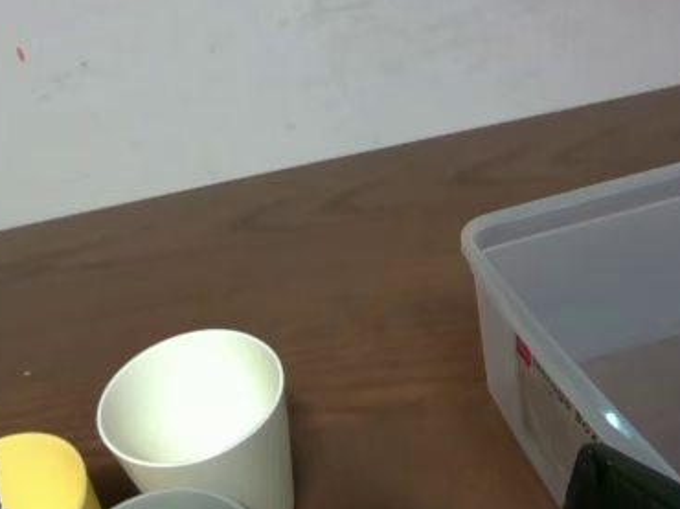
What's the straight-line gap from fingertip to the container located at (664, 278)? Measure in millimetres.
299
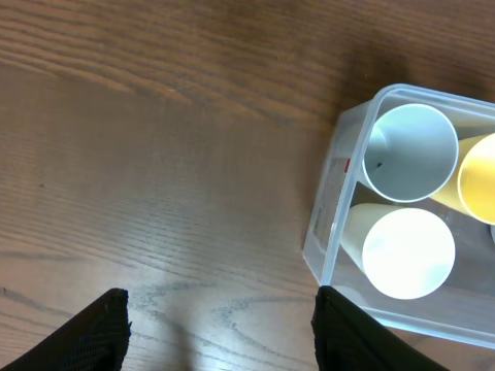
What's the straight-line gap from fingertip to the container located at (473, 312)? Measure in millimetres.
423
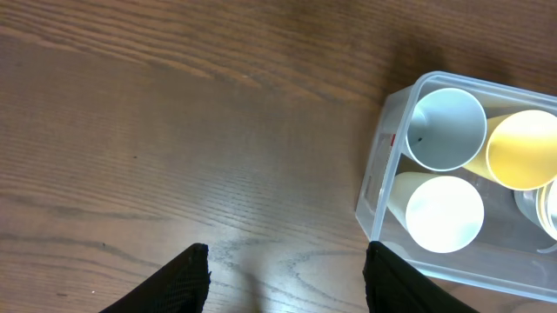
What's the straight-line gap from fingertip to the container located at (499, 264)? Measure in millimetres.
423
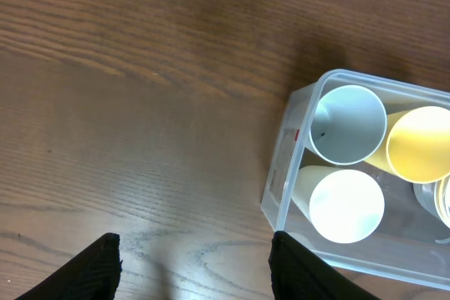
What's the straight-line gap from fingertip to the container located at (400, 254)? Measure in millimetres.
424
